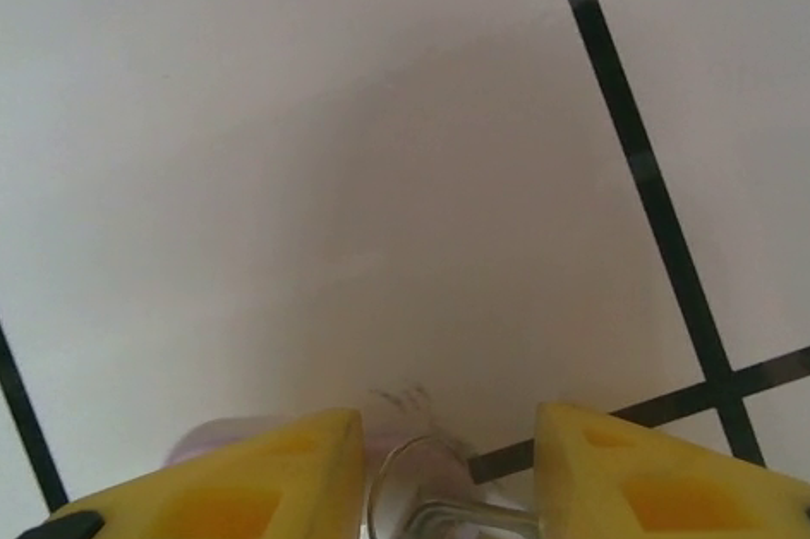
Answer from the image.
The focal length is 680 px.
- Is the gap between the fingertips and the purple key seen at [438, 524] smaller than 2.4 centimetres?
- yes
